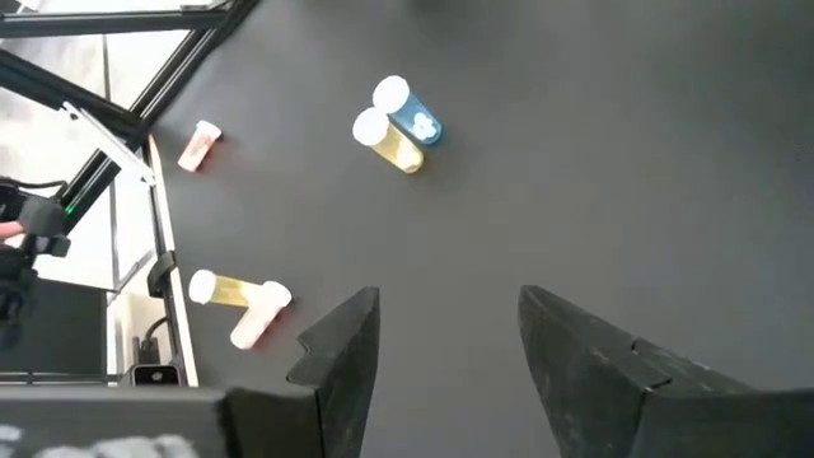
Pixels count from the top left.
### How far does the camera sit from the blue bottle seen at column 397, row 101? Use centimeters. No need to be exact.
28 centimeters.

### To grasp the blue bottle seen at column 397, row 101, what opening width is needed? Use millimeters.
23 millimeters.

